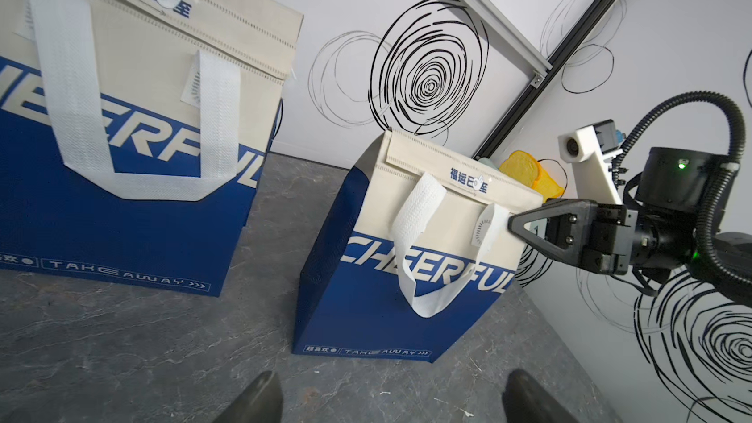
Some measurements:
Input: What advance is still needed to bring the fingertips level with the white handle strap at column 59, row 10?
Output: approximately 14.6 centimeters
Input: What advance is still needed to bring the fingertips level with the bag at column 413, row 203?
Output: approximately 16.7 centimeters
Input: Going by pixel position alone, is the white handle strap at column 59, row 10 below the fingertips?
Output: no
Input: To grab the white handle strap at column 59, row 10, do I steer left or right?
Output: left
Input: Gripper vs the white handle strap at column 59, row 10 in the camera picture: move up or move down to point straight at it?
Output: up
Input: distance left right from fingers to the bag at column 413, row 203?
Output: 1.9 centimeters to the right
